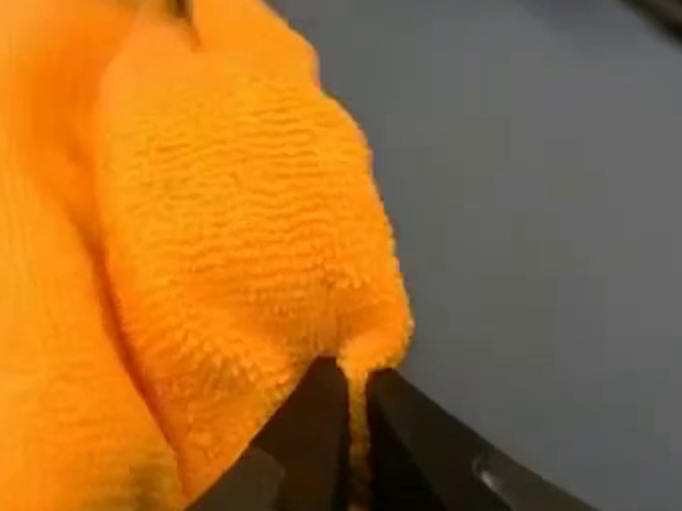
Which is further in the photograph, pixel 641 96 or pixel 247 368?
pixel 641 96

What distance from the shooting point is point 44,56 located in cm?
14.2

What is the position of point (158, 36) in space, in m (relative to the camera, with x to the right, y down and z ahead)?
(-0.041, -0.048, 0.142)

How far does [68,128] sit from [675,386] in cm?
12.6

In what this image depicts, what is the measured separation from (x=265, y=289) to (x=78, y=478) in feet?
0.135

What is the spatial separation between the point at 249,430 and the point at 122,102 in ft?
0.219

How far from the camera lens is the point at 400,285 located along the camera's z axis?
0.109 metres

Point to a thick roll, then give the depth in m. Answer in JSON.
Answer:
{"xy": [247, 221], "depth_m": 0.106}

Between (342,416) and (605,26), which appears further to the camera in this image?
(605,26)

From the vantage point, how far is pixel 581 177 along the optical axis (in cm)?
12.6

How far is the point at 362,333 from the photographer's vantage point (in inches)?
4.14

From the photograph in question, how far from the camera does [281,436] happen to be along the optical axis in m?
0.077

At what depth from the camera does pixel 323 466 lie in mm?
70

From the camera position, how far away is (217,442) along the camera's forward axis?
101 mm

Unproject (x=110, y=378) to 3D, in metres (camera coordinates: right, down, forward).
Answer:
(-0.038, 0.021, 0.104)

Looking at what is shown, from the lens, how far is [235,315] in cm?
10.4
